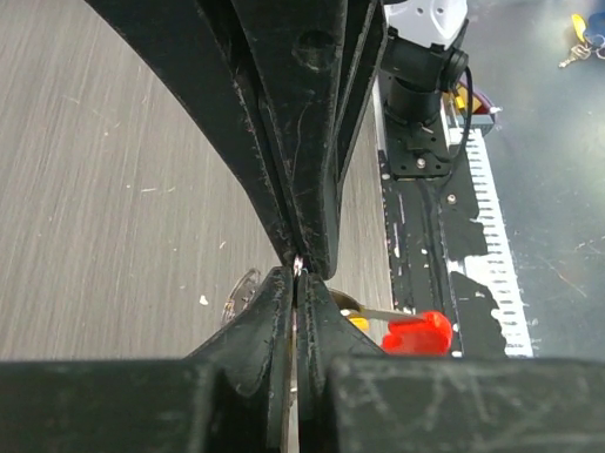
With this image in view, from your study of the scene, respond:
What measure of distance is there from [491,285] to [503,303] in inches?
0.82

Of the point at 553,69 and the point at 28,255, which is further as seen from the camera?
the point at 553,69

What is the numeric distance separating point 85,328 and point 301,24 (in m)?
0.487

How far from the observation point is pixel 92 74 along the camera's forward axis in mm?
671

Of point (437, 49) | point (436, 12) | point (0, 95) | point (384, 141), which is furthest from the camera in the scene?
point (0, 95)

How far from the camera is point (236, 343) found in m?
0.089

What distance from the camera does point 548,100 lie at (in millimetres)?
640

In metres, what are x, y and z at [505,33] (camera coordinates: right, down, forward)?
(0.284, -0.270, 0.703)

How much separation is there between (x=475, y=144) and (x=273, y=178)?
535mm

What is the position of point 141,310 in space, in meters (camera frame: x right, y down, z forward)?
(-0.162, 0.085, 0.512)

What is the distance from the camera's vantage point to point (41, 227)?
1.833 feet

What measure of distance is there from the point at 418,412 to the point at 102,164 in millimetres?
623

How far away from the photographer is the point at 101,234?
0.554 metres

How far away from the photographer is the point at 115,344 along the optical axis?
0.495m

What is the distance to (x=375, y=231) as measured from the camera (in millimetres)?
553

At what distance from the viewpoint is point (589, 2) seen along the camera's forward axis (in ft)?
2.392

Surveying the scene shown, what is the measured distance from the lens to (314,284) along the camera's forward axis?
0.127 meters

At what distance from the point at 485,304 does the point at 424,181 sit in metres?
0.155

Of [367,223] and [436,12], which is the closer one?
[436,12]

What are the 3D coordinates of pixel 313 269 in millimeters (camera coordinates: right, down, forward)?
(3, 12, 148)

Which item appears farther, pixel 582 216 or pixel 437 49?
pixel 582 216

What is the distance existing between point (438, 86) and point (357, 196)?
0.146 meters

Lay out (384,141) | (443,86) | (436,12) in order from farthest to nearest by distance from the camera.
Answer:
(384,141), (443,86), (436,12)
